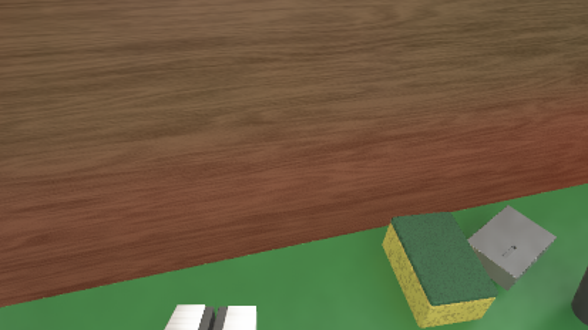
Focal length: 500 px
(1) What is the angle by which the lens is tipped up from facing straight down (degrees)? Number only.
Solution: 49
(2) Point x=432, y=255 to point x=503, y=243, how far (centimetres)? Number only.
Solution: 9.4
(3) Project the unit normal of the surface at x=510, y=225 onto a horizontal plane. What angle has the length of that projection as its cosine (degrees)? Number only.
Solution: 90
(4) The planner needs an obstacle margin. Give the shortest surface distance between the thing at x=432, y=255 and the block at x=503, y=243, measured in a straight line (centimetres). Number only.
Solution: 1.3
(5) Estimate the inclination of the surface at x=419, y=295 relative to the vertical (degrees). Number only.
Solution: 1
